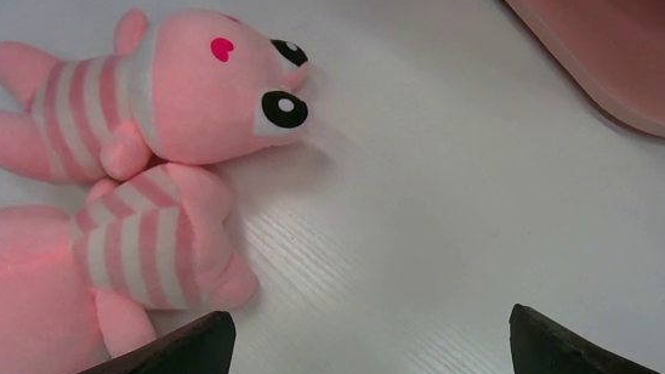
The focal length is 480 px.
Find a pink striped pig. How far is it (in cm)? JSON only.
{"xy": [194, 86], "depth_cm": 27.5}
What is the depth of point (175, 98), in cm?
27.4
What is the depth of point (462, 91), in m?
0.38
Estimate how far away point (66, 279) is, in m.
0.26
